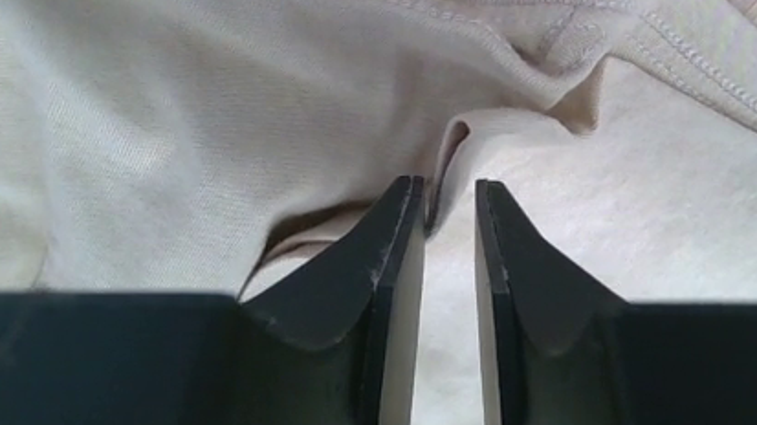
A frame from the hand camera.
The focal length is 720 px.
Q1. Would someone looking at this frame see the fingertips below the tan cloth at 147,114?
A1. Yes.

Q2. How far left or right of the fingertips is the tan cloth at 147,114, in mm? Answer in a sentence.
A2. The side offset from the fingertips to the tan cloth at 147,114 works out to 67 millimeters left.

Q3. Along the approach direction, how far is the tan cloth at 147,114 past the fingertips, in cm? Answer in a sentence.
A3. For the fingertips to be even with the tan cloth at 147,114, the arm must advance 2.0 centimeters.

